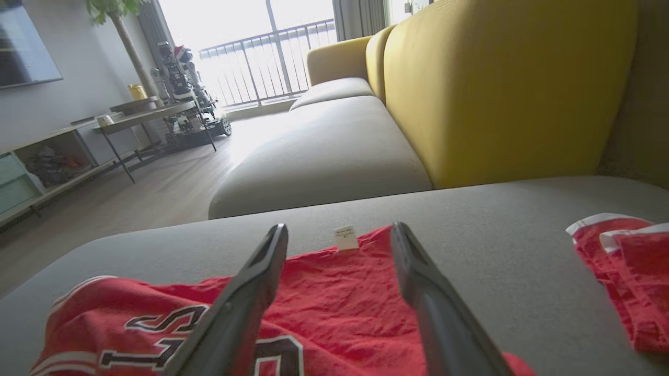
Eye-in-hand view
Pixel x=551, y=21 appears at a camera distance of 38.4 cm.
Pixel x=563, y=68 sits 40.6 cm from the camera.
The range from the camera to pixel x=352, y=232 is 33.2 cm.
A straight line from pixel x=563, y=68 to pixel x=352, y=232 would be 43.2 cm long.
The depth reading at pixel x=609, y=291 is 21.4 cm.
